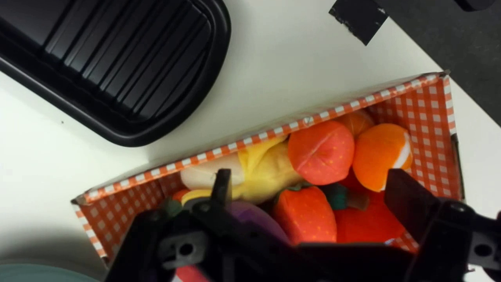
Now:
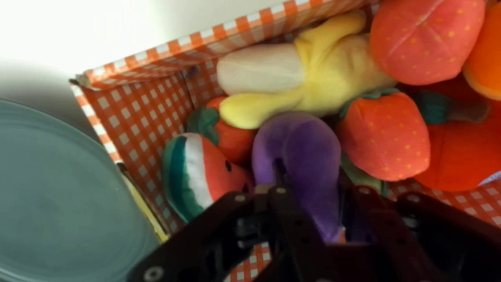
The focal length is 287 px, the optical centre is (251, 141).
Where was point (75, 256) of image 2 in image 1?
out of view
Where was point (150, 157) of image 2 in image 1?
hidden
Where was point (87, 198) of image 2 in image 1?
out of view
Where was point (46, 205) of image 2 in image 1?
out of view
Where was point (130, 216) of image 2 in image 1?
out of view
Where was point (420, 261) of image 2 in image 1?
on the gripper
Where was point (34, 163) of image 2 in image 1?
out of view
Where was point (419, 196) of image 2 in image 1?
on the gripper
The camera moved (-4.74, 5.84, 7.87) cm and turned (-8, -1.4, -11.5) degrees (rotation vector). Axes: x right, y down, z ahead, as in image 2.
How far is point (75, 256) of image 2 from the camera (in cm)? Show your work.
Match in image 1: out of view, so can't triangulate
Estimated depth ≈ 30.8 cm
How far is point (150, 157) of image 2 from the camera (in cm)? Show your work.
Match in image 1: hidden, so can't triangulate
Estimated depth ≈ 18.0 cm
